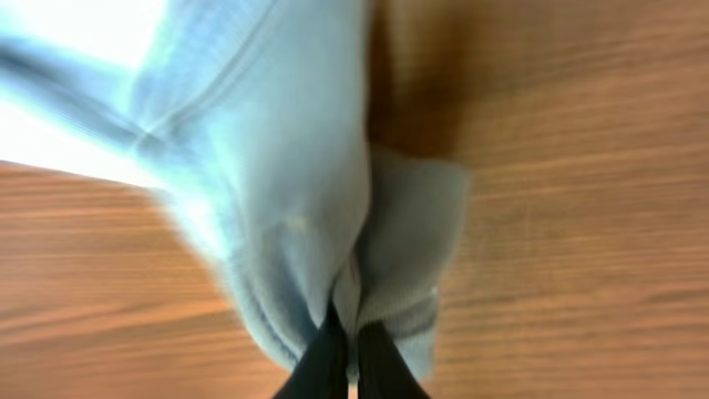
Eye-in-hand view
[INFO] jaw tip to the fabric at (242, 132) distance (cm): 7.3
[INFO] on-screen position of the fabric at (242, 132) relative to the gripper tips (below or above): above
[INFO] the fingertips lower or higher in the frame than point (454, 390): higher
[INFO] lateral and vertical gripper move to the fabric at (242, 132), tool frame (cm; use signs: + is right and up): [-3.7, 4.1]
